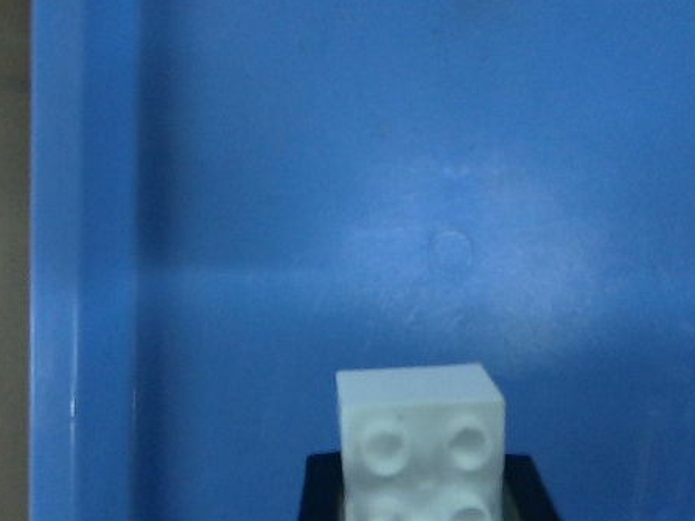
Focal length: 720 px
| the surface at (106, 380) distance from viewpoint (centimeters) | 23.2 |
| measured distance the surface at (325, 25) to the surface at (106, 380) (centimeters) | 13.3 |
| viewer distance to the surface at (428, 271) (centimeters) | 24.9 |
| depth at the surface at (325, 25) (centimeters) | 23.1 |
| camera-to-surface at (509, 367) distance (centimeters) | 25.9 |
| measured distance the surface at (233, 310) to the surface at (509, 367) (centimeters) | 10.0 |
